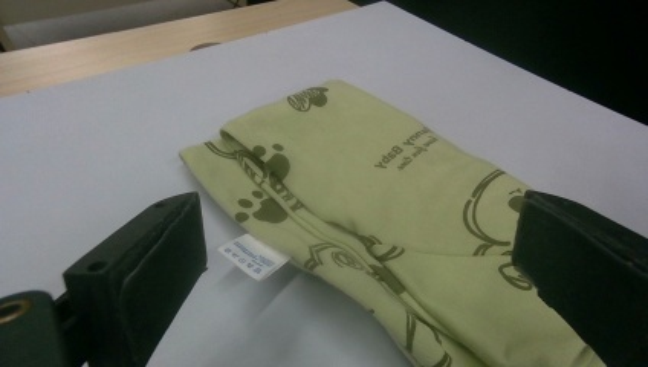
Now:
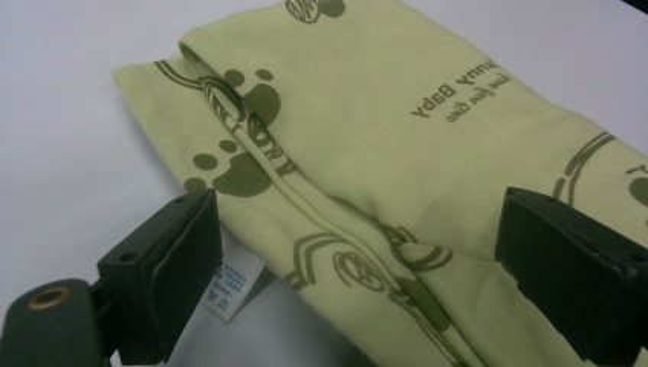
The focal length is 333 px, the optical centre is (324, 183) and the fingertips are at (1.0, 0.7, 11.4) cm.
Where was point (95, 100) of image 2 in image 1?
[166, 169]
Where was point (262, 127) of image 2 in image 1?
[278, 181]
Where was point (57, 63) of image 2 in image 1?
[139, 147]
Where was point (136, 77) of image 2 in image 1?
[195, 153]
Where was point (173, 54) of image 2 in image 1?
[215, 137]
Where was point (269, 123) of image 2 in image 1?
[283, 178]
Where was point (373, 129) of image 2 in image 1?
[351, 177]
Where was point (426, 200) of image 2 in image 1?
[386, 218]
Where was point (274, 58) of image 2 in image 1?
[283, 136]
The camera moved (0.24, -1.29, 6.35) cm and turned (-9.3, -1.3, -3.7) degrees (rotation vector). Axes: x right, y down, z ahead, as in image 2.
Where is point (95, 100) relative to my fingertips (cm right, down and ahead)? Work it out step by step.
Same point in image 1: (166, 169)
Lens distortion: small
With the camera's turn undone = (166, 169) rotated by (9.3, 1.3, 3.7) degrees = (175, 104)
Disparity in x = 175 - 95 = 80 px
Pixels from centre = 175 - 324 = -149 px
Depth = (focal length * move right - pixels from centre * move ahead) / disparity = (333 * 0.24 - (-149) * 6.35) / 80 = (79.92 - (-946.15)) / 80 = 1026.07 / 80 = 12.8 cm
Right of the camera: about -8.9 cm
Down from the camera: about -3.3 cm
Offset = (right, down, depth) - fingertips = (-8.9, -3.3, 12.8) - (1.0, 0.7, 11.4) = (-9.9, -4.0, 1.4) cm
Would closing now pinch that exact spot? no
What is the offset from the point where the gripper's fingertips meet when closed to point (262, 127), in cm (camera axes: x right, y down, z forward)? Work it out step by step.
Same point in image 1: (278, 181)
Lens distortion: small
With the camera's turn undone = (278, 181) rotated by (9.3, 1.3, 3.7) degrees = (287, 124)
Disparity in x = 287 - 262 = 25 px
Pixels from centre = 287 - 324 = -37 px
Depth = (focal length * move right - pixels from centre * move ahead) / disparity = (333 * 0.24 - (-37) * 6.35) / 25 = (79.92 - (-234.95)) / 25 = 314.87 / 25 = 12.6 cm
Right of the camera = (x - centre x) * depth / focal length = (262 - 324) * 12.6 / 333 = -2.3 cm
Down from the camera = (y - centre y) * depth / focal length = (127 - 183) * 12.6 / 333 = -2.1 cm
Offset = (right, down, depth) - fingertips = (-2.3, -2.1, 12.6) - (1.0, 0.7, 11.4) = (-3.3, -2.8, 1.2) cm
Would closing now pinch that exact spot? no
